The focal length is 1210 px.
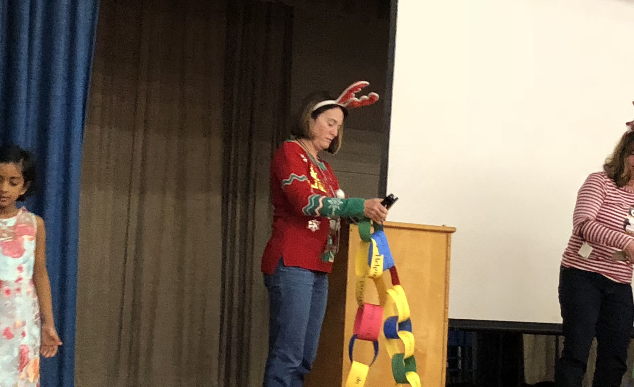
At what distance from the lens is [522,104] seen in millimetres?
5494

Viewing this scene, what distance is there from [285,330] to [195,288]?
11.0ft

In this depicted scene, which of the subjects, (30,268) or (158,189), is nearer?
(30,268)

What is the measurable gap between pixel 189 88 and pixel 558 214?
107 inches

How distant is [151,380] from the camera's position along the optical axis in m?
7.23

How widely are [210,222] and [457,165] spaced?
8.42ft

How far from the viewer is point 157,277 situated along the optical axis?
7.30m

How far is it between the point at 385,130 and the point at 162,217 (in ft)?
8.47

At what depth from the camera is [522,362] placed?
8.70 m

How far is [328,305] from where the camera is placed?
4.71m

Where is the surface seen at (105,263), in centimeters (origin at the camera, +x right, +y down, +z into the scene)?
(-126, 42, 711)

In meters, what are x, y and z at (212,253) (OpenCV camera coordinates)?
(-0.65, 0.37, 7.48)

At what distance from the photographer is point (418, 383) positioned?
4.30 metres

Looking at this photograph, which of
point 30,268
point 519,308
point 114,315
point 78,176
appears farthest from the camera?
point 114,315

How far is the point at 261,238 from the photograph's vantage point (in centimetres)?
762

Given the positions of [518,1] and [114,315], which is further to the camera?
[114,315]

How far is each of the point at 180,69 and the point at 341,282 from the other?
10.2ft

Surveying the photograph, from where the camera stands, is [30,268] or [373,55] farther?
[373,55]

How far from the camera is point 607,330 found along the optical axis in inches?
193

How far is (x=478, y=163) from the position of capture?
210 inches

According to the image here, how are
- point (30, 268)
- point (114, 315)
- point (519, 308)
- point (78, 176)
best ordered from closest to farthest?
point (30, 268)
point (78, 176)
point (519, 308)
point (114, 315)

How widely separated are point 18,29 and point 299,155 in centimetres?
108

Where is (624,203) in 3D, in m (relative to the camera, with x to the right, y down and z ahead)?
(1.25, 0.04, 4.96)
